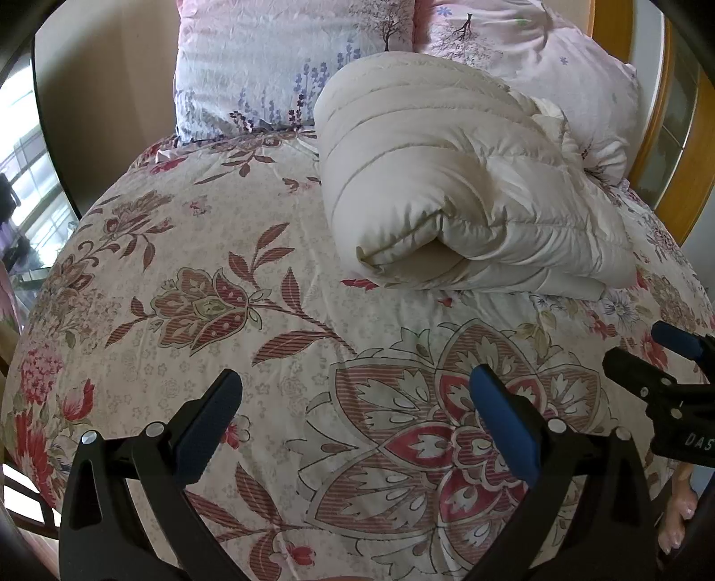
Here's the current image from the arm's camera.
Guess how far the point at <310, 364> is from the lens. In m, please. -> Roughly 0.140 m from the viewpoint.
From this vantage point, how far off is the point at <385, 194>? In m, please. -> 0.115 m from the camera.
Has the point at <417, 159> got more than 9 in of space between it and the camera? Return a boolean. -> False
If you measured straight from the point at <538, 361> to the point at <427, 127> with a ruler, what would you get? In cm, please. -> It's about 15.0 cm.
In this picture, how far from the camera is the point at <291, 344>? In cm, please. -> About 14.8 cm from the camera.
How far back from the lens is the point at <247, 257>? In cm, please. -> It's about 19.1 cm away.
